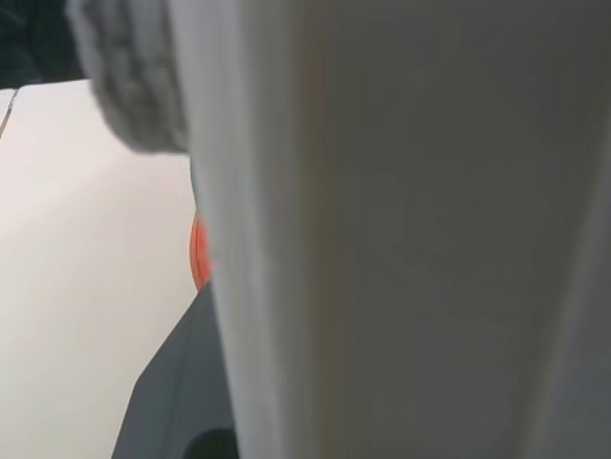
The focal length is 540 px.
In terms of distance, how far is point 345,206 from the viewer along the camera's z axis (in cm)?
4.4

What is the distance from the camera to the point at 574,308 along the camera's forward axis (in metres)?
0.047

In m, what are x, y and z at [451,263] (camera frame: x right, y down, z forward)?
(0.012, 0.003, 0.046)

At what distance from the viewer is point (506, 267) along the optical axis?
4.6cm

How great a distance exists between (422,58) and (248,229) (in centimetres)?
1.9

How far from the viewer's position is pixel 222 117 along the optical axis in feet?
0.135

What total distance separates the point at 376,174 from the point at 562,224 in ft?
0.051

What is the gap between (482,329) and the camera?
0.049m

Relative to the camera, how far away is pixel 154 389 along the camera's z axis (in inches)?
2.48

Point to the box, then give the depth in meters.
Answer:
(437, 237), 0.045 meters

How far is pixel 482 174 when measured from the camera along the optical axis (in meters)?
0.043

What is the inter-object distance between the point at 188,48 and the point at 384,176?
0.018m

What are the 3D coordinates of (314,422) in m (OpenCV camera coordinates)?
(0.001, 0.019, 0.054)

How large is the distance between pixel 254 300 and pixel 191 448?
0.021 metres

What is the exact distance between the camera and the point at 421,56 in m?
0.040
